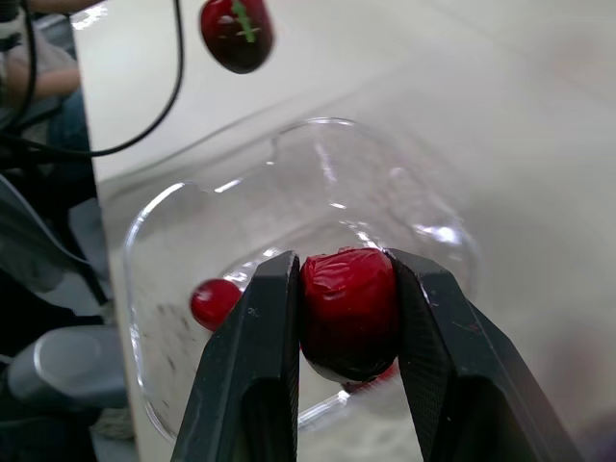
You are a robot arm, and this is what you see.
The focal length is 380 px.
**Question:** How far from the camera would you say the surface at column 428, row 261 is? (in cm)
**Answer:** about 8.4cm

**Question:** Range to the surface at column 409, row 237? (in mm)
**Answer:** about 247mm

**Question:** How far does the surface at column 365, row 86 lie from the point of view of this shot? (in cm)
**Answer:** about 34.8cm

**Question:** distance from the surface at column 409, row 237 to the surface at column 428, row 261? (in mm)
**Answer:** about 167mm

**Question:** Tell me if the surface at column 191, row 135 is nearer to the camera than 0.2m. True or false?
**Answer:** false

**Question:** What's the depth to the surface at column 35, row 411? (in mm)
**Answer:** about 392mm

